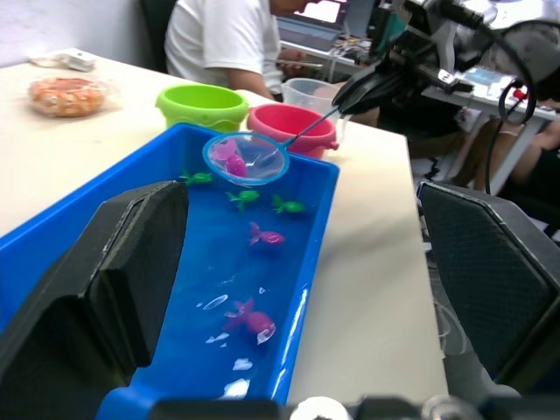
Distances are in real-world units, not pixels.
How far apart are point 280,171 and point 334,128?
0.141 metres

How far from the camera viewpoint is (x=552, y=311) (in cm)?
5.6

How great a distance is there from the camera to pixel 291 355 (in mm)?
194

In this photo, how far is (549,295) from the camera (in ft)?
0.183

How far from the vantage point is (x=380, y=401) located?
1.86 inches

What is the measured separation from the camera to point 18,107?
540 millimetres

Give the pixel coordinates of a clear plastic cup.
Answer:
[305, 92]

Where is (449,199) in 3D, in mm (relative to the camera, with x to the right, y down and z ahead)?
(42, -3, 84)

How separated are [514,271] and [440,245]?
0.081 feet

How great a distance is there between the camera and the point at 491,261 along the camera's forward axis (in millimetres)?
67

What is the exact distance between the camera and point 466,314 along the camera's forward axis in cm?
7.5

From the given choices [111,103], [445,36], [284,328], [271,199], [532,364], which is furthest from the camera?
[111,103]

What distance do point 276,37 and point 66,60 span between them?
2.090 ft

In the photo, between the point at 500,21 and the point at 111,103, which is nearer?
the point at 500,21

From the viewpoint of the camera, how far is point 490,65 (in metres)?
0.348

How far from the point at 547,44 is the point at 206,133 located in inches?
13.44

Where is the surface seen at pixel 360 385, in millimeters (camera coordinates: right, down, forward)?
(61, 133, 256)

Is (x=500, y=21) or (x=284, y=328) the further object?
(x=500, y=21)

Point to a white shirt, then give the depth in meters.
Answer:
(225, 37), 0.897 meters
